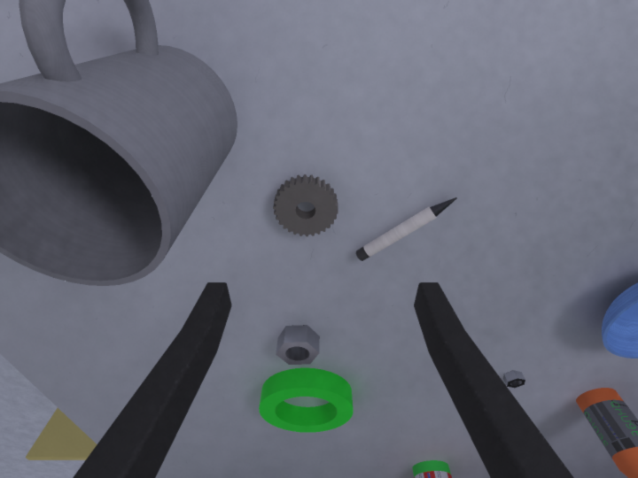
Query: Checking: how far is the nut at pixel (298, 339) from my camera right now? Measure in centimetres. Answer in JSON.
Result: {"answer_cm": 31.0}
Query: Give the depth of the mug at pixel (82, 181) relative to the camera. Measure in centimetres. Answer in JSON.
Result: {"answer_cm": 16.3}
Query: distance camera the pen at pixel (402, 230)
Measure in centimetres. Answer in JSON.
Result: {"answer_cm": 24.1}
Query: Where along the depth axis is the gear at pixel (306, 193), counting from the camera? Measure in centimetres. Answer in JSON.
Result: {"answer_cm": 22.1}
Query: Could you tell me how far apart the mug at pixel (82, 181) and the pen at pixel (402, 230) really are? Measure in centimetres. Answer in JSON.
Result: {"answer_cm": 20.2}
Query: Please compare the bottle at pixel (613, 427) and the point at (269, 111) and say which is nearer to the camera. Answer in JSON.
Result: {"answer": "point at (269, 111)"}
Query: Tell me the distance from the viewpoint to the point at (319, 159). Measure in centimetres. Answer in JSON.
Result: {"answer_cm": 21.7}
